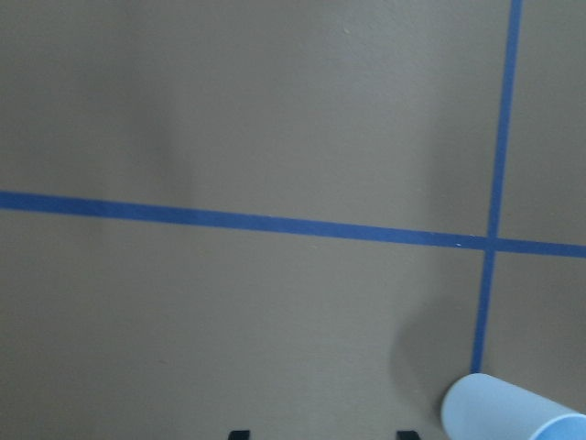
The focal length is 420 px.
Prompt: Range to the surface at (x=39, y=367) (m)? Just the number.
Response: 0.251

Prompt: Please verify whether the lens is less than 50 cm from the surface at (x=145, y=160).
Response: yes

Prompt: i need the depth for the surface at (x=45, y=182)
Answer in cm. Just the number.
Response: 24.3

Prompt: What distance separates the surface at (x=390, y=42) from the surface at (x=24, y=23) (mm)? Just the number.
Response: 222

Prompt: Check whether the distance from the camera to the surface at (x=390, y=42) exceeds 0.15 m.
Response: yes

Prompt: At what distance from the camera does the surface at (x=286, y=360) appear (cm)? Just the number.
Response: 29.0

